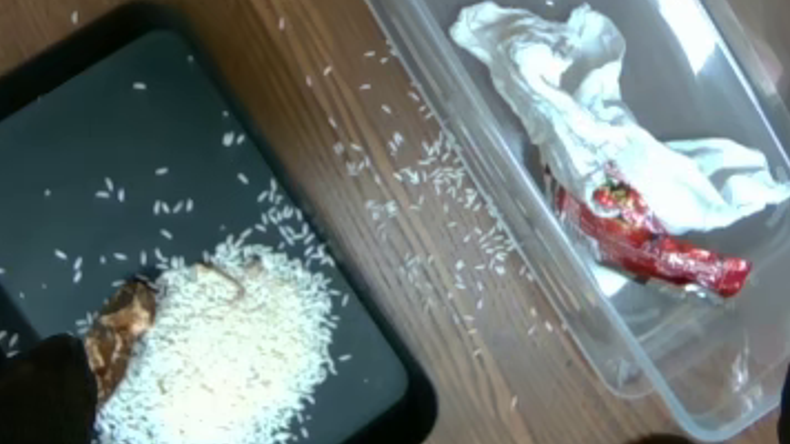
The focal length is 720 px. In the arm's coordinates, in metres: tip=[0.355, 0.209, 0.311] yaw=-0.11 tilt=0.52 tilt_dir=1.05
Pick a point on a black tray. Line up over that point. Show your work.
Black tray: at (112, 109)
Where the gripper would land: (315, 191)
Error right in the image ≈ -0.108 m
Error up in the image ≈ 0.044 m
Image right, in the arm's axes = (cos(yaw), sin(yaw)) = (cos(-0.11), sin(-0.11)) = (0.994, -0.110)
Image up, in the arm's axes = (-sin(yaw), cos(yaw)) = (0.110, 0.994)
Move = error right * image right + error up * image up = -0.108 * (0.994, -0.110) + 0.044 * (0.110, 0.994) = (-0.103, 0.056) m
Target = tip + move = (0.355, 0.209) + (-0.103, 0.056) = (0.252, 0.265) m
Length of the move = sqrt((-0.103)^2 + 0.056^2) = 0.117 m
Lined up before the move (within 0.02 m)? 0.117 >= 0.02, so no
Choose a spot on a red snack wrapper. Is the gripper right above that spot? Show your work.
Red snack wrapper: at (640, 249)
Where the gripper would land: (315, 191)
Error right in the image ≈ 0.176 m
Error up in the image ≈ -0.031 m
Image right, in the arm's axes = (cos(yaw), sin(yaw)) = (cos(-0.11), sin(-0.11)) = (0.994, -0.110)
Image up, in the arm's axes = (-sin(yaw), cos(yaw)) = (0.110, 0.994)
Move = error right * image right + error up * image up = 0.176 * (0.994, -0.110) + (-0.031) * (0.110, 0.994) = (0.172, -0.050) m
Target = tip + move = (0.355, 0.209) + (0.172, -0.050) = (0.527, 0.159) m
Length of the move = sqrt(0.172^2 + (-0.050)^2) = 0.179 m
Lined up (within 0.02 m)? 0.179 >= 0.02, so no
